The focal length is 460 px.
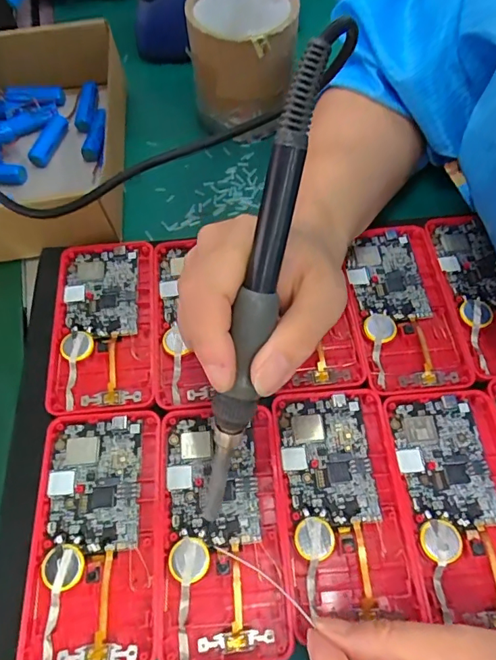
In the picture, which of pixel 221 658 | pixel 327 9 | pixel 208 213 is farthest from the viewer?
pixel 327 9

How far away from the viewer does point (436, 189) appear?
366 mm

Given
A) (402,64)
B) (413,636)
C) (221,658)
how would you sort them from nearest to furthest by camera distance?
(413,636)
(221,658)
(402,64)

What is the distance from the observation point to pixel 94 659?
20.8 centimetres

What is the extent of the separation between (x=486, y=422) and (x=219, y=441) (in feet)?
0.492

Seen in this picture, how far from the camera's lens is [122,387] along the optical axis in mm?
276

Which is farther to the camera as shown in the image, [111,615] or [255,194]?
[255,194]

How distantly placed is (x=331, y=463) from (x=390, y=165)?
0.646 ft

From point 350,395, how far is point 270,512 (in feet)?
0.259

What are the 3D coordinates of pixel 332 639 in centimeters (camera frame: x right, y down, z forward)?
(3.3, 12.0, 18.0)

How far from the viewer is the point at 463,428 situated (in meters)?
0.260

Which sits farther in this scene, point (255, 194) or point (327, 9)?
point (327, 9)

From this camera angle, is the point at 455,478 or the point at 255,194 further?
the point at 255,194

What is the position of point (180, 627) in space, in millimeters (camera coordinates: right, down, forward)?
(-31, 140, 217)

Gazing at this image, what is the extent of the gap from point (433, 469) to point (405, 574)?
2.16 inches

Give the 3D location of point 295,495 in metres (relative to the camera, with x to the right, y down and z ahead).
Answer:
(0.025, 0.087, 0.244)

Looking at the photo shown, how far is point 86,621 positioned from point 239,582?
0.074m

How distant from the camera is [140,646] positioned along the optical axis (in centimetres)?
21.2

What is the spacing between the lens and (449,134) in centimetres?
30.1

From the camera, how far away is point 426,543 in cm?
23.1

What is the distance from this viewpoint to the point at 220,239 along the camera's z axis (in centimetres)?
19.2

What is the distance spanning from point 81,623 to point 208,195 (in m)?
0.293

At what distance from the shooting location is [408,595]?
22.3 centimetres
